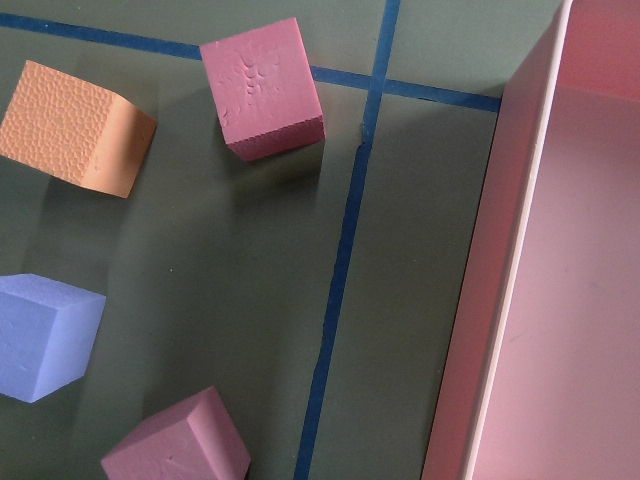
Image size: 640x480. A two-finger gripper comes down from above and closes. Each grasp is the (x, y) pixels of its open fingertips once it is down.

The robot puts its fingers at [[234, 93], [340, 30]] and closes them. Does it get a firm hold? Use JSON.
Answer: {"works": false, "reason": "finger_hits_object"}

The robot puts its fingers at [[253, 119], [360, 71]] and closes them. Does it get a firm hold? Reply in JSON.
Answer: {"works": false, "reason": "finger_hits_object"}

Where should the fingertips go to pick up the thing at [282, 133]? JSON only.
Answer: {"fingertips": [[209, 116], [329, 80]]}

